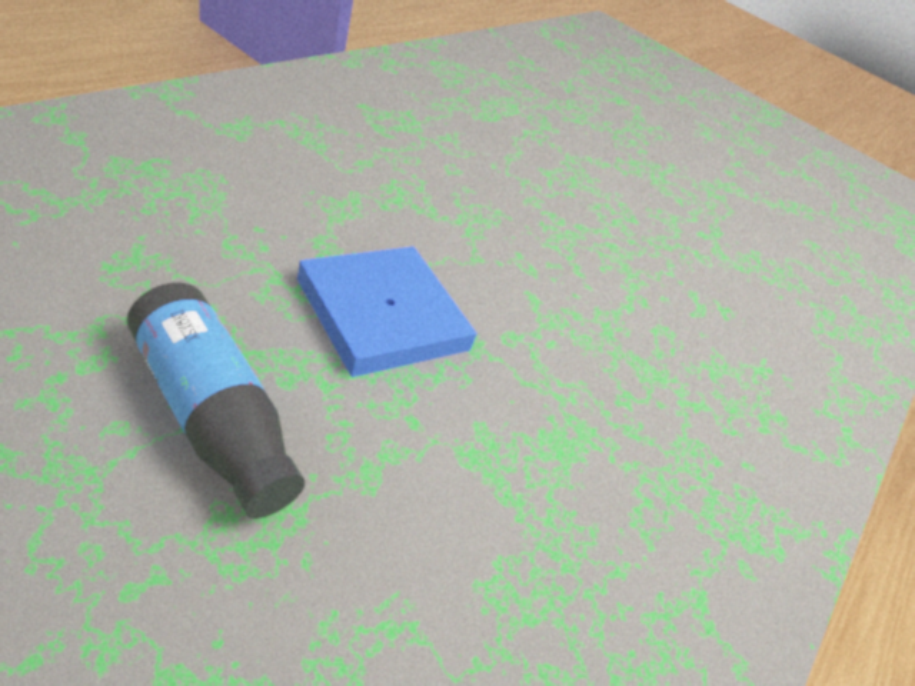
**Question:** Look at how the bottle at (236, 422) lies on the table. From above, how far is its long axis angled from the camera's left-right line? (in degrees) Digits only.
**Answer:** 53

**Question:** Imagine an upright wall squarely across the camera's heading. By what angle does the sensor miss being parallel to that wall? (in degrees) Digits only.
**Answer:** 42

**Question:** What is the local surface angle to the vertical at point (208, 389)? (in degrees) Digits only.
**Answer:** 66

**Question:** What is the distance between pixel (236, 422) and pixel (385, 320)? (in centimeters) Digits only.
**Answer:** 13.5

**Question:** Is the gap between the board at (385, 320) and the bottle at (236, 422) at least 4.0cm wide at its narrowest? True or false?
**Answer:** True.

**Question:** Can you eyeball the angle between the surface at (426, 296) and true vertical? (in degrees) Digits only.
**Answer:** 90

